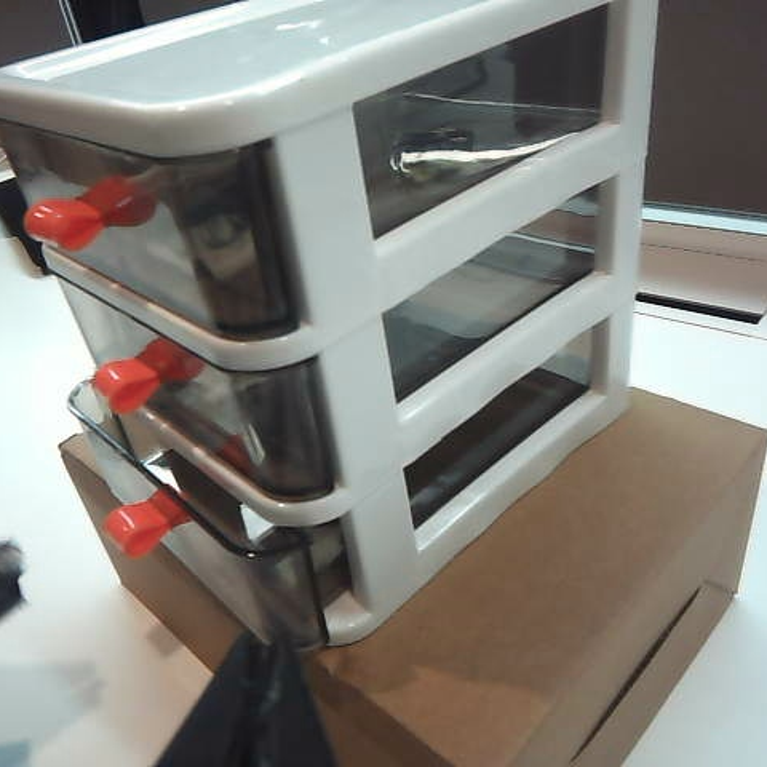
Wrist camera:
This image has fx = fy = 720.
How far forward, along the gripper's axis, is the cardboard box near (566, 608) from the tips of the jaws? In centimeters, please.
8.7cm from the fingertips.
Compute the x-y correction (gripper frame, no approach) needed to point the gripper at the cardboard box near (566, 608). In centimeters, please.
Move 7.5cm right and 8.7cm down.
